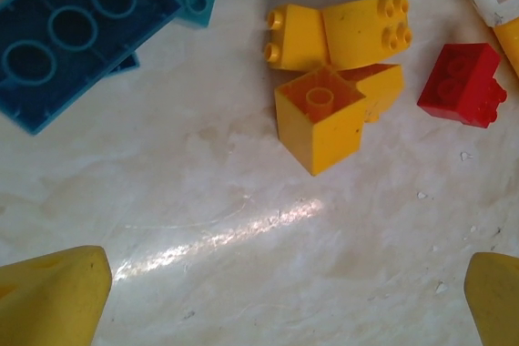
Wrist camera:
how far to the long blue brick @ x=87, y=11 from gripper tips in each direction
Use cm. left 6.3 centimetres, up 5.8 centimetres and forward 4.7 centimetres
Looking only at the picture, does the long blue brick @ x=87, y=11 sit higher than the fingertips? yes
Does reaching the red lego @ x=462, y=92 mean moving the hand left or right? right
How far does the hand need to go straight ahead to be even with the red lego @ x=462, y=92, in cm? 14.4 centimetres
